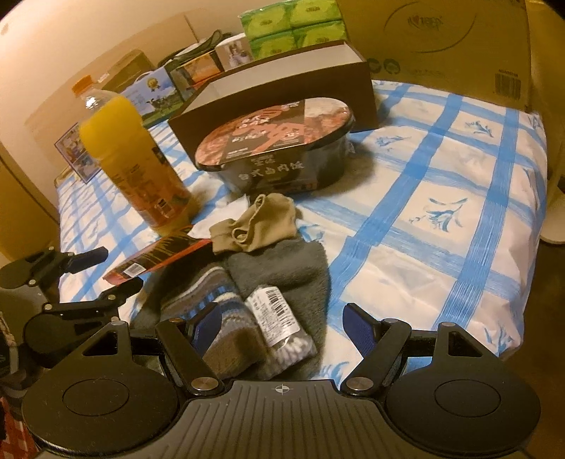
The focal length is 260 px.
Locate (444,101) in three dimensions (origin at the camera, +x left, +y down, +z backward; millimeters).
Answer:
(-301, -265, -369)

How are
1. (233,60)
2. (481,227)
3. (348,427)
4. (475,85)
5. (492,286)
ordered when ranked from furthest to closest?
(233,60), (475,85), (481,227), (492,286), (348,427)

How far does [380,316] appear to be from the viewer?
0.209m

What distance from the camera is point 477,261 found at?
0.199m

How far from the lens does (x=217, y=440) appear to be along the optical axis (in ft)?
0.127

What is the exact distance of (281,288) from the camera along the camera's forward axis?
24.4cm

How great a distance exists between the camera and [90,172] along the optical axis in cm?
79.1

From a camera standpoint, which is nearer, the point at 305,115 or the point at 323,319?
the point at 323,319

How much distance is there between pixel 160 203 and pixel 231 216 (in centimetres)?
11.3

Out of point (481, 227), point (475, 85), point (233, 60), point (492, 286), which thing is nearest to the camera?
point (492, 286)

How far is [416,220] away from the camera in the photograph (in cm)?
25.4

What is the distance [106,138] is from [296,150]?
0.780 ft

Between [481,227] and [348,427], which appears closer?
[348,427]

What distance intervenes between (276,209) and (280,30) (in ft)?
1.751

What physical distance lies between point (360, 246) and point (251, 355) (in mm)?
153

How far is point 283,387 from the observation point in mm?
56

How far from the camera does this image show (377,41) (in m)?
0.410

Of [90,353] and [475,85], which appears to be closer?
[90,353]

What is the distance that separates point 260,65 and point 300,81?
0.263 m

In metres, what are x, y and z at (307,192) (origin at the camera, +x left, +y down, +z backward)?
(-0.033, -0.065, -0.333)

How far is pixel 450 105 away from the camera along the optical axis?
14.03 inches

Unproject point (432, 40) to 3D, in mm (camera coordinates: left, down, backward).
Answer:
(-281, -382, -322)

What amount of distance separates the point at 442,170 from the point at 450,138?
0.083m
